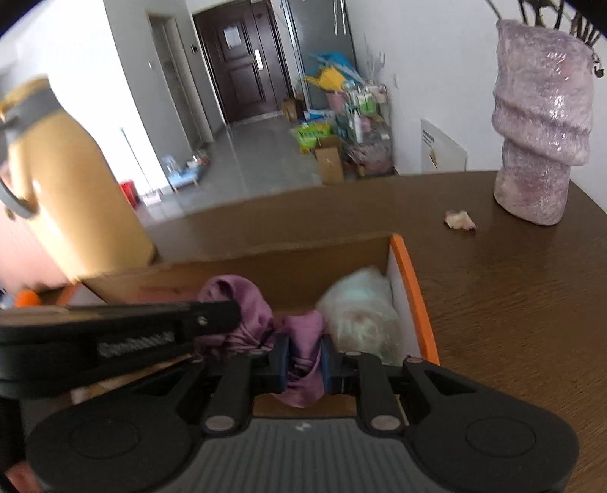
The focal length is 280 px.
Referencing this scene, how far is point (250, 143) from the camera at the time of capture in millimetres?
3142

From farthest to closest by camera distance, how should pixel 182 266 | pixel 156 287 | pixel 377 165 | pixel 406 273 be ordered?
pixel 377 165 > pixel 156 287 > pixel 182 266 > pixel 406 273

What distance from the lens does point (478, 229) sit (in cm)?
27.8

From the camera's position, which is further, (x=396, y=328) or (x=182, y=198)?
(x=182, y=198)

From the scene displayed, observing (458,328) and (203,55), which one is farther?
(203,55)

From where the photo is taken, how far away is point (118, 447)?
43mm

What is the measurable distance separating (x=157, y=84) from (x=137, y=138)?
2.431ft

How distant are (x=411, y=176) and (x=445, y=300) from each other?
0.759ft

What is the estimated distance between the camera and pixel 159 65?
2.161 metres

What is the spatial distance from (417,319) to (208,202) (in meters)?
2.371

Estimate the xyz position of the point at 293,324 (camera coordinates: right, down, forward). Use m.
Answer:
(-0.006, 0.028, 0.152)

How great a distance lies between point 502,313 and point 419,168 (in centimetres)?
127.9

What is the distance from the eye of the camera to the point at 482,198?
31.7cm

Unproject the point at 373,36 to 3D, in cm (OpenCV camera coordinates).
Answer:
(46.3, -157.2, 134.4)

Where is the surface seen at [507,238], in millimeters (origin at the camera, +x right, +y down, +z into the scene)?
(229, -38, 258)

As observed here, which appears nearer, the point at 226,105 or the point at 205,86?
the point at 205,86

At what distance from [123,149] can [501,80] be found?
2.928 metres

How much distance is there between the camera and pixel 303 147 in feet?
7.848

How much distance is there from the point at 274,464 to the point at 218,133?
4.574 m

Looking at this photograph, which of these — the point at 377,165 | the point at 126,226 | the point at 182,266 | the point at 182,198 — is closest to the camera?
the point at 182,266

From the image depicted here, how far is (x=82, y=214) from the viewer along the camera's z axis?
24.5 centimetres

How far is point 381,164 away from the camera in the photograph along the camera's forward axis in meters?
1.802

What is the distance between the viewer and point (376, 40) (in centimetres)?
131.5
